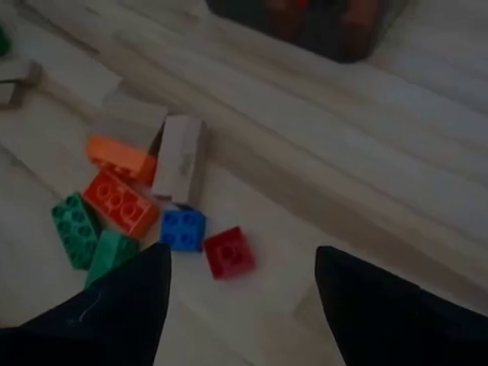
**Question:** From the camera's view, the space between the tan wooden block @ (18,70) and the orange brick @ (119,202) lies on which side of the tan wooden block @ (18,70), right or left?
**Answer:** Right

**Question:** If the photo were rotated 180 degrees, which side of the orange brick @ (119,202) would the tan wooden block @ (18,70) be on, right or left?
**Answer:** Right

